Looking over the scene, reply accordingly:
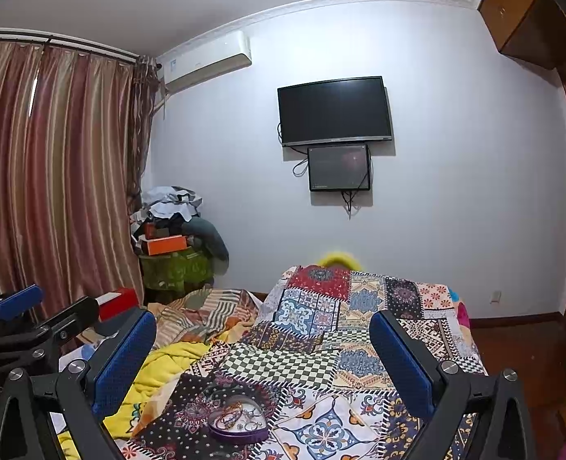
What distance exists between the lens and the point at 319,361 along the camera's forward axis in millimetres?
504

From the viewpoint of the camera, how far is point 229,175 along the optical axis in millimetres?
1895

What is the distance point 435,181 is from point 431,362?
164.7 cm

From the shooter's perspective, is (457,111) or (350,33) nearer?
(457,111)

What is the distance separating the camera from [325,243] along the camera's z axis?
172.7 cm

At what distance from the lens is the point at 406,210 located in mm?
1493

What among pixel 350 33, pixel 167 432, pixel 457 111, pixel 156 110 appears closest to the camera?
pixel 167 432

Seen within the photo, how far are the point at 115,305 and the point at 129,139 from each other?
154.3 centimetres

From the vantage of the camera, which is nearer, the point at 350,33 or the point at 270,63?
the point at 350,33

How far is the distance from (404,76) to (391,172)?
0.691 metres

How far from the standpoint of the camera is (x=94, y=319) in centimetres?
12.2

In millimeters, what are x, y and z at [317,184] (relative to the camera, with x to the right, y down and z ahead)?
(222, -293, 1609)

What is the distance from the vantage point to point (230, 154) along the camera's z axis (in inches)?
73.40

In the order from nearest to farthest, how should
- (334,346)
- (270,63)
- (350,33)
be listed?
(334,346), (350,33), (270,63)

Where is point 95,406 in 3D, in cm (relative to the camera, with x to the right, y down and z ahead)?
(-6.2, 6.0, 5.2)

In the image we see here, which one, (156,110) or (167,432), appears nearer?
(167,432)

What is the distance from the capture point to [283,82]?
163.1 centimetres

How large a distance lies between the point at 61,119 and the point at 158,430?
6.742 ft

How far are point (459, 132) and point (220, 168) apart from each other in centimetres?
177.9

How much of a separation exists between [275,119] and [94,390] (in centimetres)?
185.2

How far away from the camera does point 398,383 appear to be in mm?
87

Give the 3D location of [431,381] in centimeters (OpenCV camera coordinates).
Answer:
(5.5, 5.2, 6.7)

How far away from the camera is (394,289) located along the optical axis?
89.1 cm
